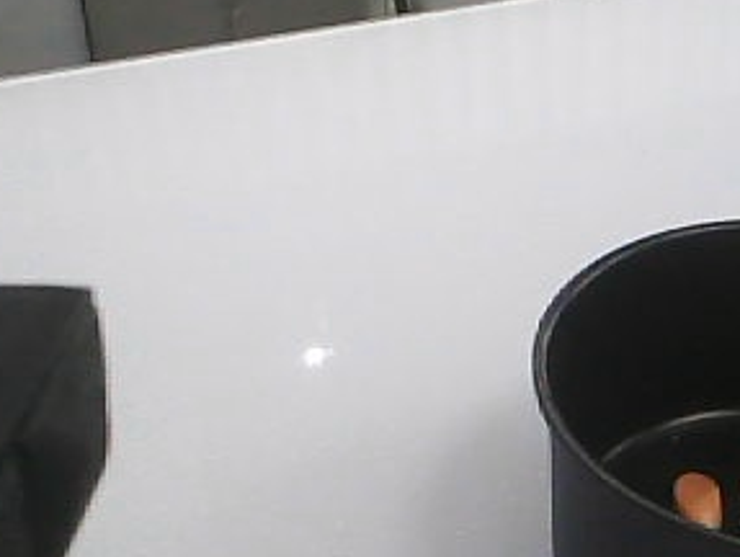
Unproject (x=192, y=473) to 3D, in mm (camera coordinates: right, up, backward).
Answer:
(-67, -73, -516)

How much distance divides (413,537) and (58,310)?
0.379 m

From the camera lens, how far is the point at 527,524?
0.472 metres

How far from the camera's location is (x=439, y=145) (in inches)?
28.47

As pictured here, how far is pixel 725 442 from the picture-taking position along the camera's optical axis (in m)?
0.497

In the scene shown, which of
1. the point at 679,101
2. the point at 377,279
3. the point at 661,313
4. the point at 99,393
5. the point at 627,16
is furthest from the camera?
the point at 627,16

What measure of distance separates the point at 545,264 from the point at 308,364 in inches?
5.02

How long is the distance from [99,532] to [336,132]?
12.37 inches

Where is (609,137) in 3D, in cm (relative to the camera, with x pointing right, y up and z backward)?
(13.7, 7.9, -71.6)

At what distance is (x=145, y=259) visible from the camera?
64.8 cm

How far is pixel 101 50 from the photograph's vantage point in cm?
109.2

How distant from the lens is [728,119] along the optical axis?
72.2 cm

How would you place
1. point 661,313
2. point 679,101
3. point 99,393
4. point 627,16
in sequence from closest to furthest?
point 99,393, point 661,313, point 679,101, point 627,16

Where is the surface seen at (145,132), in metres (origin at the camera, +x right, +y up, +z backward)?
(-0.132, 0.086, -0.762)

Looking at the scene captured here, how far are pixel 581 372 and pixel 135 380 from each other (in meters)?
0.205

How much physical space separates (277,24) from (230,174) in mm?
381

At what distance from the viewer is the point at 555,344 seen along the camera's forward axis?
430 millimetres

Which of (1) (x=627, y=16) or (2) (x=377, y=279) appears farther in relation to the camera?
(1) (x=627, y=16)

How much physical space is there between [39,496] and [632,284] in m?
0.384

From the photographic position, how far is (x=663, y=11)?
858 mm

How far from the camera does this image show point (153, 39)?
1.087 meters

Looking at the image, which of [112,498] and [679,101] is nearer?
[112,498]
